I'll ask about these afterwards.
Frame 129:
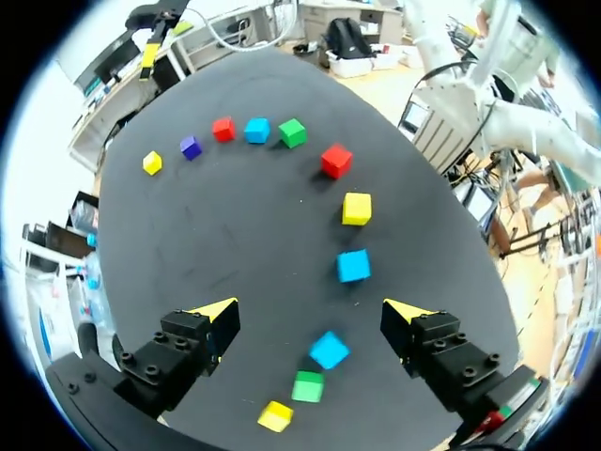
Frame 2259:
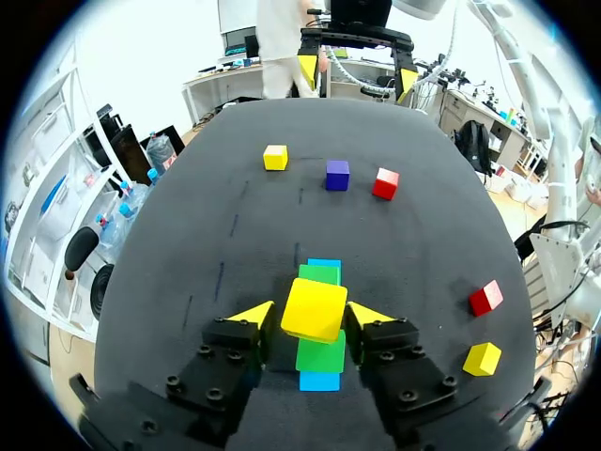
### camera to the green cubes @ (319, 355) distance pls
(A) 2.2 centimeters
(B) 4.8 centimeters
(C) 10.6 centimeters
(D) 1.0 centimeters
C

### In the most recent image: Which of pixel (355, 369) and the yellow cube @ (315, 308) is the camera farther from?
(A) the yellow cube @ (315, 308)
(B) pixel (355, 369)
B

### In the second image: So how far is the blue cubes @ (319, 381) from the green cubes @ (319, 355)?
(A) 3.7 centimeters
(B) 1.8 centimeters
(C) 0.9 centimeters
A

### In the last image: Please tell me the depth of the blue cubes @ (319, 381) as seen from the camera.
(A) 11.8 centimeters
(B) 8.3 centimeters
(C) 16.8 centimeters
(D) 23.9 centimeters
A

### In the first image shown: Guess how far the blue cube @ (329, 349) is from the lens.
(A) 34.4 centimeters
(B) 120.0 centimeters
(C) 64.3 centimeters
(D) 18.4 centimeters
D

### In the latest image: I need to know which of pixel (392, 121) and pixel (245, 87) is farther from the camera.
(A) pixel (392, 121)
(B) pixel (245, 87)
B

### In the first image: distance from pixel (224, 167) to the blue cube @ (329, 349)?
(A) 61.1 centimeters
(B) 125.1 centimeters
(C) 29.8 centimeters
C

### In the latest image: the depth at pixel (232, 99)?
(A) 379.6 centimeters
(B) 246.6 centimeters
B

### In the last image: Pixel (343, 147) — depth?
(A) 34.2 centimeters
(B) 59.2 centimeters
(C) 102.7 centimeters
A

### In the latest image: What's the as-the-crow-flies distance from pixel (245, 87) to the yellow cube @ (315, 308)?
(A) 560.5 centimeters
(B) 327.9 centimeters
B

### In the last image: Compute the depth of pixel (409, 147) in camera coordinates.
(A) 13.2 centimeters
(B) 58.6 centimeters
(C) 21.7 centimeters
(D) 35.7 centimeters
D

